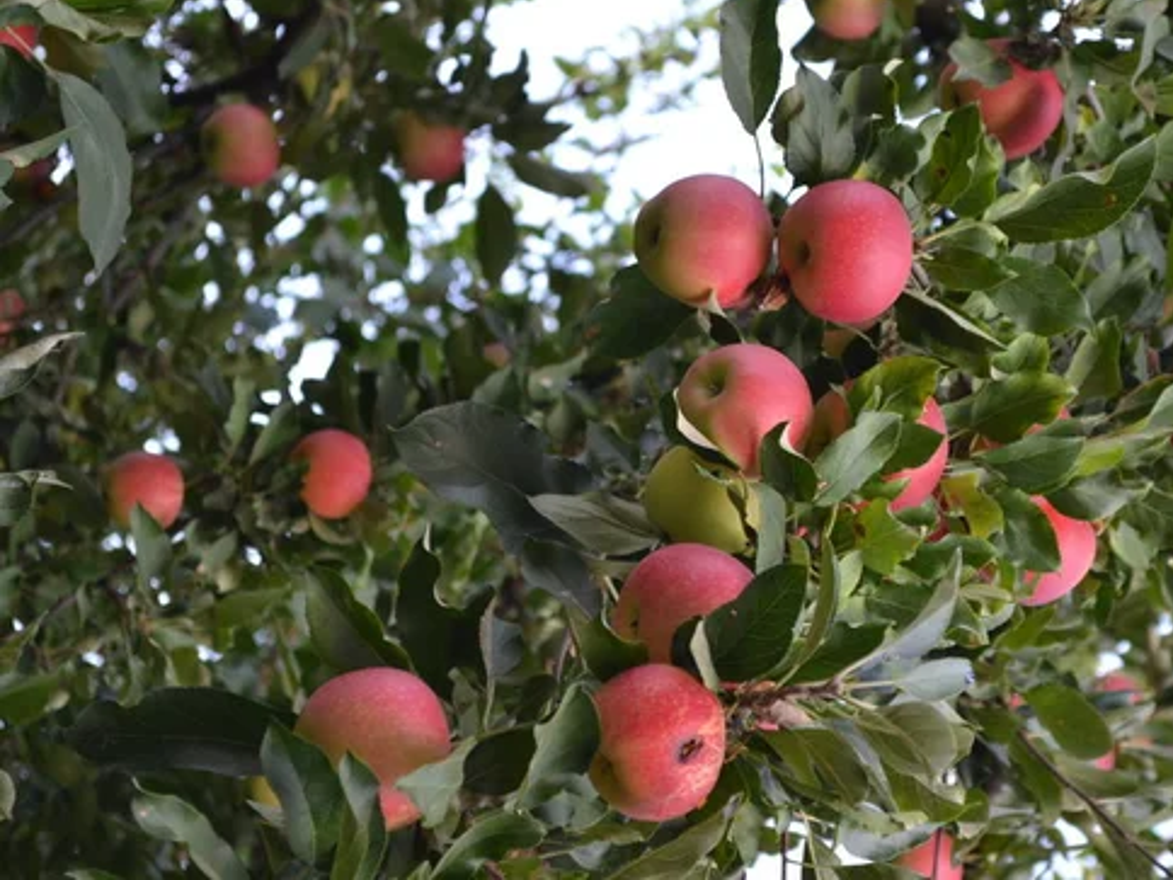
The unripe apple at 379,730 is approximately 3 inches in width.
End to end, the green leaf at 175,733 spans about 4 inches.
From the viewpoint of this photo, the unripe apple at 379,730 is 40 inches away.
